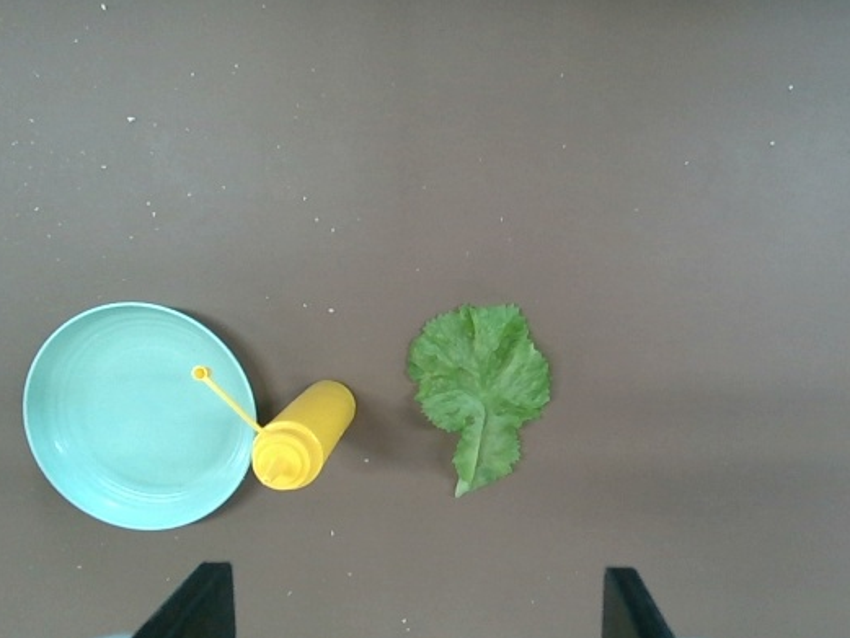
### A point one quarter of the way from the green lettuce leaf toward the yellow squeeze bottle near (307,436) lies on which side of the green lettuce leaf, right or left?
Left

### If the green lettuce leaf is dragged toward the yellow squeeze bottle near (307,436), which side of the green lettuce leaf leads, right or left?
Left

